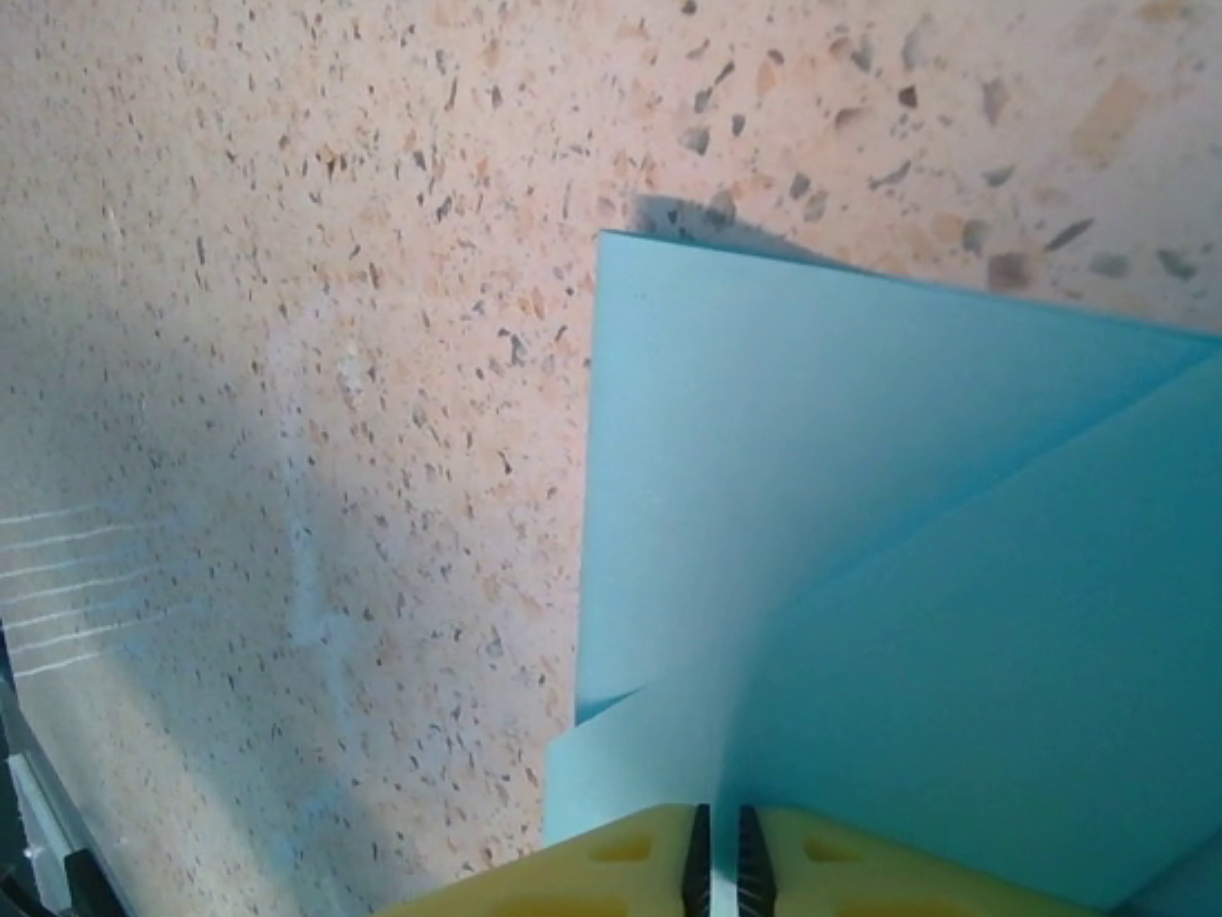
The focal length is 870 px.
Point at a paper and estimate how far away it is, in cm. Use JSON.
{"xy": [1047, 691], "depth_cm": 6.9}
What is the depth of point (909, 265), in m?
0.069
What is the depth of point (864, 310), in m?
0.073
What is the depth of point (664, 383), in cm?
9.0
